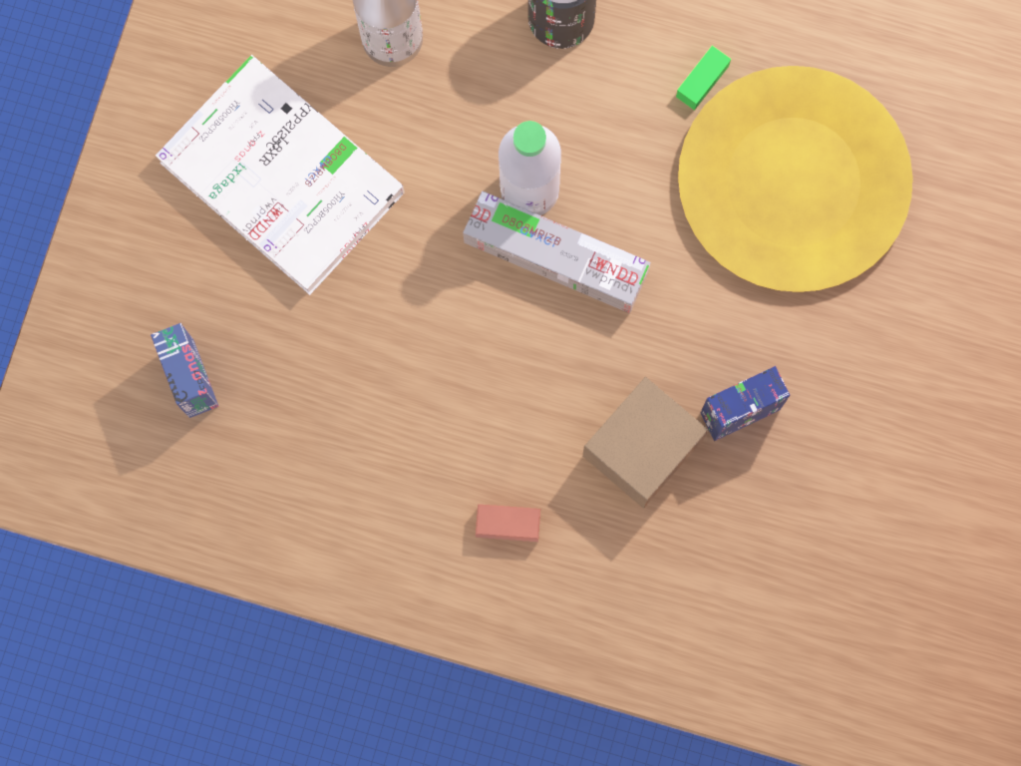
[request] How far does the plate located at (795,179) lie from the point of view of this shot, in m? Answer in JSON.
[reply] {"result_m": 2.08}
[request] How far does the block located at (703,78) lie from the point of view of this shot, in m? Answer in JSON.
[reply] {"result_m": 2.08}
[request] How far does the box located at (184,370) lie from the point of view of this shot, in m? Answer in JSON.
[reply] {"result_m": 1.97}
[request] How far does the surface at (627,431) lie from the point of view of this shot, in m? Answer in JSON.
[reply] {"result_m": 1.97}
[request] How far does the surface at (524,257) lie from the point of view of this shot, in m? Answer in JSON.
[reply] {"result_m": 2.03}
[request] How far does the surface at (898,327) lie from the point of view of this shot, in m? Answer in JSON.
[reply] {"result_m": 2.06}
